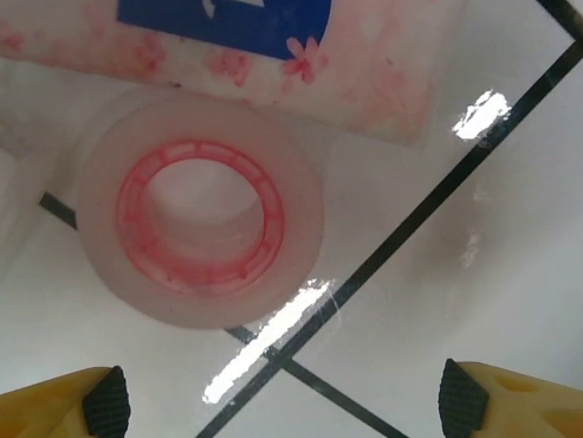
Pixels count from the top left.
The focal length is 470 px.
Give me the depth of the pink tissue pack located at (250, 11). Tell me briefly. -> Depth: 6.7 cm.
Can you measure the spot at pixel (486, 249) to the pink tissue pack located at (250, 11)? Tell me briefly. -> Close to 7.8 cm.
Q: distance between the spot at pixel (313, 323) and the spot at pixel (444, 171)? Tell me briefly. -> 4.8 cm or so.
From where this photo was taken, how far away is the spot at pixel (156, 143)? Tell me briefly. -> That's 9.8 cm.
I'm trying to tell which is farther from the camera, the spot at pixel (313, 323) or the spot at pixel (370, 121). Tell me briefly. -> The spot at pixel (313, 323) is the farther one.
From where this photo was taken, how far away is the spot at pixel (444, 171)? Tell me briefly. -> About 10.5 cm.
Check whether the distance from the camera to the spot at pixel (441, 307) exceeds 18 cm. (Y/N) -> N
